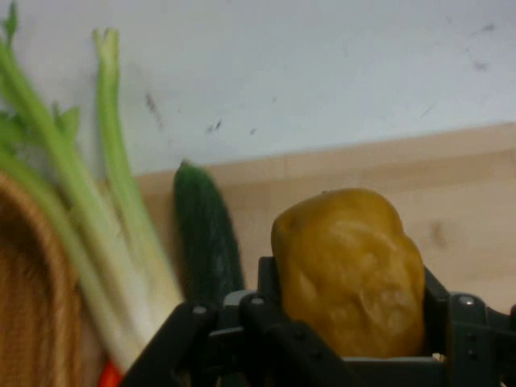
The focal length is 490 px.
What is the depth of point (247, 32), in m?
0.444
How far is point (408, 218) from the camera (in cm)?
36.1
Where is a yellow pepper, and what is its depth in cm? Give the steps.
Location: (351, 269)
Endpoints: (280, 280), (423, 268)
Size in pixels = sqrt((423 - 280)**2 + (280 - 268)**2) = 144 px
True size ~ 4.4 cm
Depth = focal length * true size / size in pixels = 490 * 4.4 / 144 = 15.0 cm
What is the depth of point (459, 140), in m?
0.379
